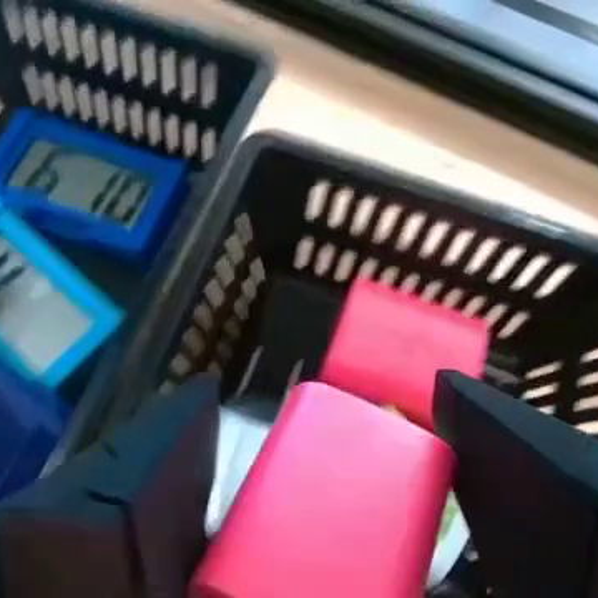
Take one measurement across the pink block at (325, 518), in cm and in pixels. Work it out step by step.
Real size ≈ 2.9 cm
Endpoints: (244, 484), (429, 563)
Apparent size = √((429 - 244)² + (563 - 484)²) = 201 px
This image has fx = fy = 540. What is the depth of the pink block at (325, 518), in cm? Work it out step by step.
Distance from the camera = focal length × real size / apparent size = 540 × 2.9 / 201 = 7.8 cm
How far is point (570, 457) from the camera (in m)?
0.069
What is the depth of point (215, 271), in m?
0.138
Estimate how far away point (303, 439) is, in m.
0.086
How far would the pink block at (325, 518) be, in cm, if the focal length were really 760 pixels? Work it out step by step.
Distance from the camera = focal length × real size / apparent size = 760 × 2.9 / 201 = 11.0 cm
